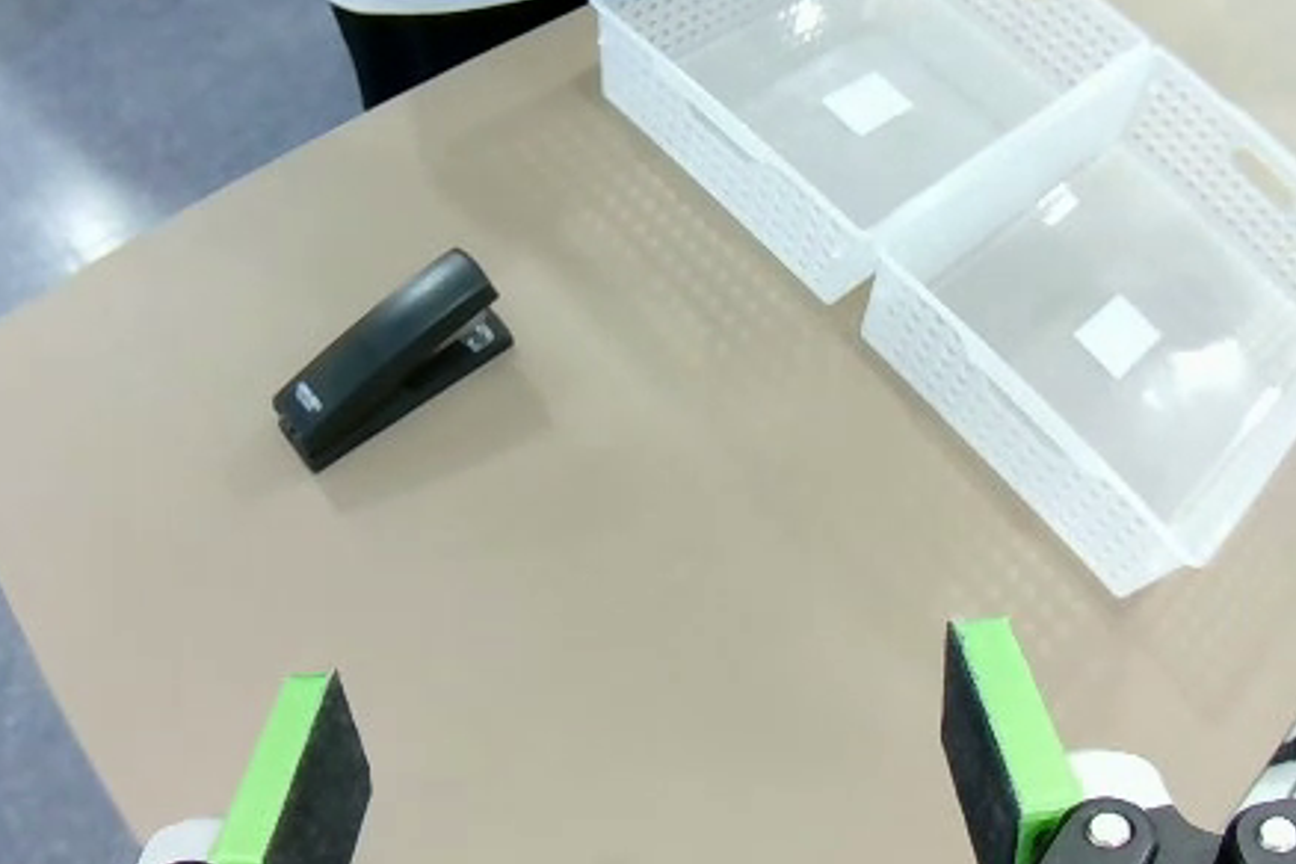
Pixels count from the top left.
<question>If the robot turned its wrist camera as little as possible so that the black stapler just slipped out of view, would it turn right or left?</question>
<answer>Right.</answer>
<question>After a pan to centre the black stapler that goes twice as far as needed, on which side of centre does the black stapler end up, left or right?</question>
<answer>Right.</answer>
